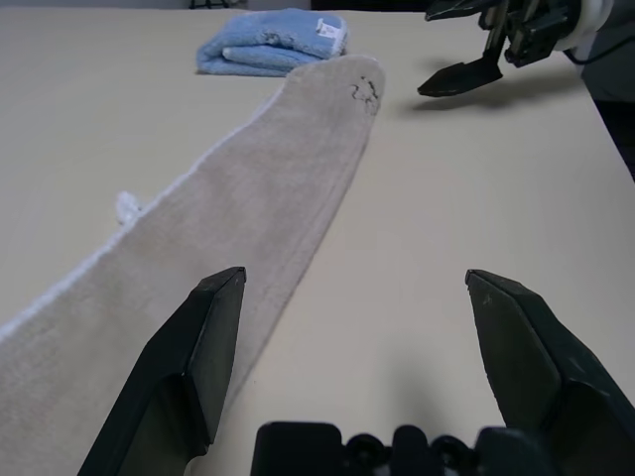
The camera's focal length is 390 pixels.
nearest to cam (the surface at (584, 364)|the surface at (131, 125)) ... surface at (584, 364)
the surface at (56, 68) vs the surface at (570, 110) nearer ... surface at (570, 110)
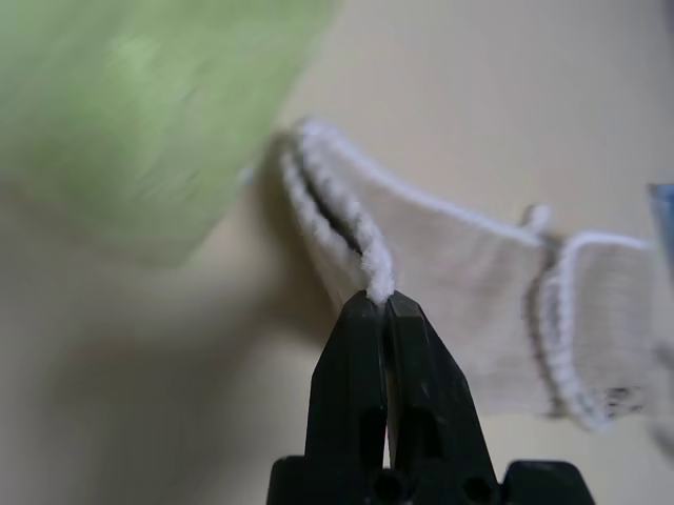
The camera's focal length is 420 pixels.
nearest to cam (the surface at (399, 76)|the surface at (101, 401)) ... surface at (101, 401)
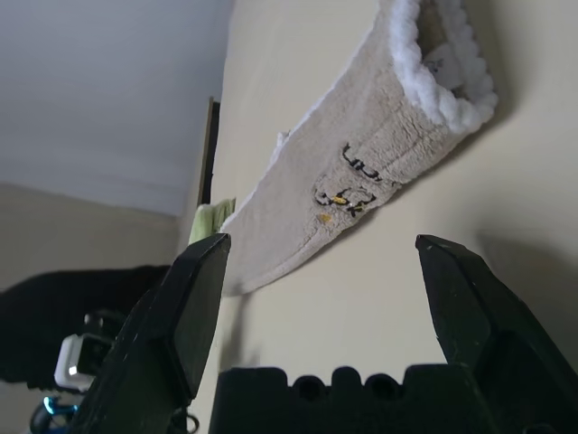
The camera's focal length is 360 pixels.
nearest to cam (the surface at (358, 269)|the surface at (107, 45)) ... surface at (358, 269)
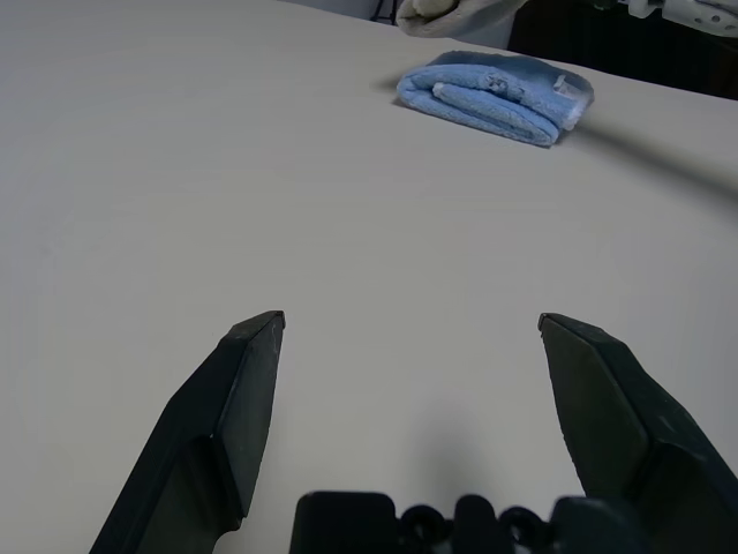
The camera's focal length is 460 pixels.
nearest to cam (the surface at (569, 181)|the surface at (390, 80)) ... surface at (569, 181)
